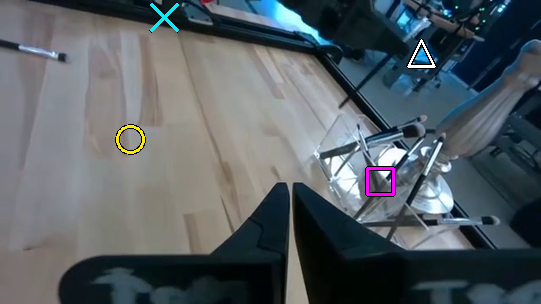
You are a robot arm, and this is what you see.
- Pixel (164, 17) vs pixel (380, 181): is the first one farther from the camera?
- yep
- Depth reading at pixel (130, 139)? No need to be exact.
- approximately 32 cm
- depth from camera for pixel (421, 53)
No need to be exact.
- approximately 317 cm
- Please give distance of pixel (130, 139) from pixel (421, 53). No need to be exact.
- approximately 362 cm
